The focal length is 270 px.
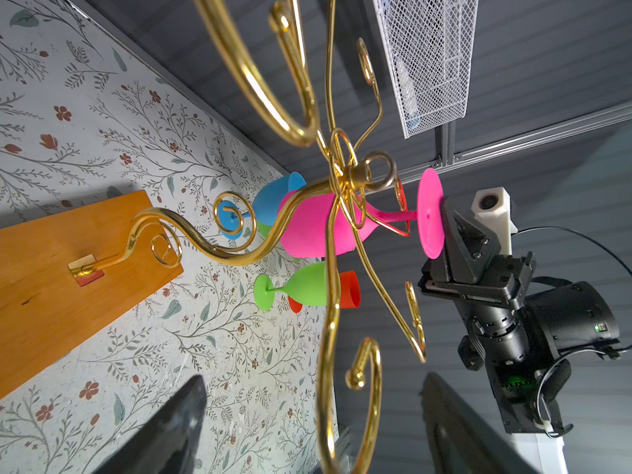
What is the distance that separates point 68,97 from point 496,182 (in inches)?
38.36

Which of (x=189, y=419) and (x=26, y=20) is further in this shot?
(x=26, y=20)

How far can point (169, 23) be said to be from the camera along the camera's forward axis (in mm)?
411

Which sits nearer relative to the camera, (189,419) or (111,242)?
(189,419)

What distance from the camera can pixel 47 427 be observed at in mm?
246

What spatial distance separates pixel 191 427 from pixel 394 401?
871 mm

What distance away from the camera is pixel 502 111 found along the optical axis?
683 mm

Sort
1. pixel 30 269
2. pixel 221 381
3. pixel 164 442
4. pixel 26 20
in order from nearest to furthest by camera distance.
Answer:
pixel 164 442, pixel 30 269, pixel 26 20, pixel 221 381

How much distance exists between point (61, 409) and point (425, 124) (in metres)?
0.63

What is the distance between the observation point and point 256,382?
513 mm

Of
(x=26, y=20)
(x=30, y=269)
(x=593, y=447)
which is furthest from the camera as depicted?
(x=593, y=447)

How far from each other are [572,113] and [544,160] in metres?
0.12

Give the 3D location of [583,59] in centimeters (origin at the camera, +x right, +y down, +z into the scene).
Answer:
(54.9, -34.3, 55.1)

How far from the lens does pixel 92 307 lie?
279 millimetres

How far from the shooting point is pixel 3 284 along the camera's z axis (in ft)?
0.74

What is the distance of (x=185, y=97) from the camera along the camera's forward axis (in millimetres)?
482

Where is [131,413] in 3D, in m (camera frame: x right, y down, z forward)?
(-0.218, 0.195, 0.311)

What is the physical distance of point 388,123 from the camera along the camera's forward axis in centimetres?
68.6

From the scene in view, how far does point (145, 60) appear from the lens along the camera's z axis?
16.58 inches

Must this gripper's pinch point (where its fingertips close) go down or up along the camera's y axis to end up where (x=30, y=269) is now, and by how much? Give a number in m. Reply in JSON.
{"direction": "up", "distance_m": 0.022}

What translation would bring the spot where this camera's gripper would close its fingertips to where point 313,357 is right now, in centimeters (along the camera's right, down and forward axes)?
(-0.7, 26.1, 63.8)

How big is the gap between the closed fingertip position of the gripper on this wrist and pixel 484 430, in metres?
0.05

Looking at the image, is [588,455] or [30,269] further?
[588,455]

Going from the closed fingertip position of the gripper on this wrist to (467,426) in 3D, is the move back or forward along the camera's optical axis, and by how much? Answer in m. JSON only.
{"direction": "back", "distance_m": 0.025}

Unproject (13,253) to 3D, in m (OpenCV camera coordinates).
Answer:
(-0.270, 0.014, 0.233)

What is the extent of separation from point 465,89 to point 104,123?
1.715 ft

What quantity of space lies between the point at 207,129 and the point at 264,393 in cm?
50.1
